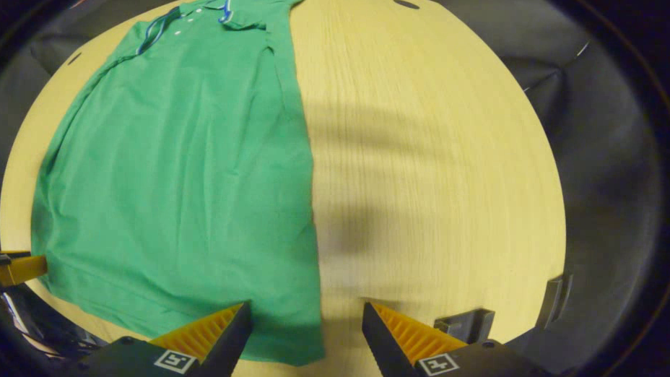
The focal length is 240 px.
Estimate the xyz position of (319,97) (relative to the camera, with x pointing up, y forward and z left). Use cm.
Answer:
(8.9, 18.4, 1.1)

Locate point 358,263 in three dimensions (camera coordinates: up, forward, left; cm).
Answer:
(-5.8, 15.0, -1.7)

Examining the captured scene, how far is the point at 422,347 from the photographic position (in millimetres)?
78

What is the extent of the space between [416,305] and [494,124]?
236mm

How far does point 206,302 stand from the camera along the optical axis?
0.122m

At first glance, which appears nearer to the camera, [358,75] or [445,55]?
[358,75]

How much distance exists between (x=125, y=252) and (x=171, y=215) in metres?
0.059

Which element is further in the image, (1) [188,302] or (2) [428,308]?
(2) [428,308]

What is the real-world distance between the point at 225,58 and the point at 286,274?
235 millimetres

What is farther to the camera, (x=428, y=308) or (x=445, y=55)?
(x=445, y=55)

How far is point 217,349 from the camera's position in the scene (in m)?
0.068

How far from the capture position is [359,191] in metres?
0.164

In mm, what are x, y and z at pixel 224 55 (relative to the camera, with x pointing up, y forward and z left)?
(164, 183, 109)

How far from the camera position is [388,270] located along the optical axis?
0.152 metres

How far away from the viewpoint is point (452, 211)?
6.78 inches

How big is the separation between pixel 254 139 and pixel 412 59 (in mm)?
214

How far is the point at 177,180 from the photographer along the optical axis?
0.141 m

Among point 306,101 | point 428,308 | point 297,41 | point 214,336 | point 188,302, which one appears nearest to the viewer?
point 214,336

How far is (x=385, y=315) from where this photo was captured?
0.117m

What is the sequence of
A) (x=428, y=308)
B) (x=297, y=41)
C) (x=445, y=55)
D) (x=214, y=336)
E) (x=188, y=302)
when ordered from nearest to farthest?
(x=214, y=336), (x=188, y=302), (x=428, y=308), (x=297, y=41), (x=445, y=55)

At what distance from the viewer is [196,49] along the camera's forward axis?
18.2 centimetres

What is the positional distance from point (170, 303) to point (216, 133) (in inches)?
5.95

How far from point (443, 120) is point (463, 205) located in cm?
9.4
